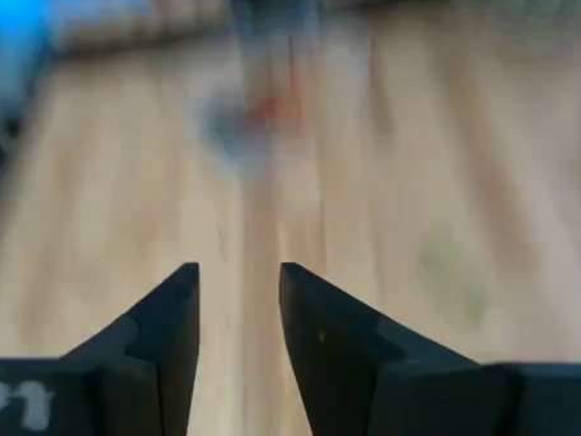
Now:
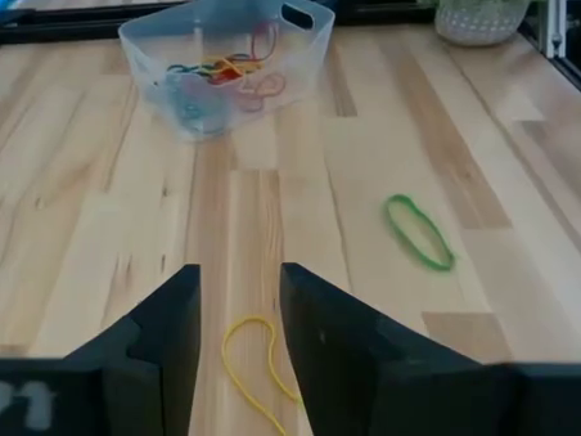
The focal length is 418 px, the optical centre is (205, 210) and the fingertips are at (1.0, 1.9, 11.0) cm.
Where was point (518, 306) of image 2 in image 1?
[542, 342]
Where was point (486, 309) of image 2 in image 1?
[510, 343]
